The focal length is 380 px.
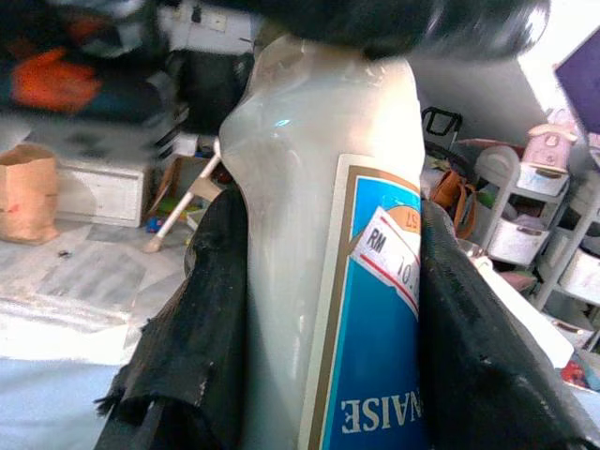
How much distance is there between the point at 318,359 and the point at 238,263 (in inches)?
0.83

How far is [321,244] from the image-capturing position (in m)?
0.07

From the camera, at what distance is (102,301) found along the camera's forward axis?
3.674 ft

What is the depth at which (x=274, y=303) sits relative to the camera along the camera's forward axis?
66mm

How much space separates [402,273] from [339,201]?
1.7cm

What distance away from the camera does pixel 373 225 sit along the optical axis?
0.219ft

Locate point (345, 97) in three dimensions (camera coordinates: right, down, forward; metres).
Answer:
(0.009, -0.024, 0.075)

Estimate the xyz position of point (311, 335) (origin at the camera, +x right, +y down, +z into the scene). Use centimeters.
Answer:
(0.2, 1.9, 6.3)

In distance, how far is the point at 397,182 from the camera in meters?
0.07

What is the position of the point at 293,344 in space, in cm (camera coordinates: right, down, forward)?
(-0.1, 2.1, 6.4)

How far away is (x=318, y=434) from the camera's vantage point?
0.191 ft

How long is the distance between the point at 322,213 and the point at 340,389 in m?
0.03

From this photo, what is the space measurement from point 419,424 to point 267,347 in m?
0.03

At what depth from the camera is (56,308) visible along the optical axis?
1.07m

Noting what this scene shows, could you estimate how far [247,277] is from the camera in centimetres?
6.9

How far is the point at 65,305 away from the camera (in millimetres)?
1087

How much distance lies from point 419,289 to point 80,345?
1164mm
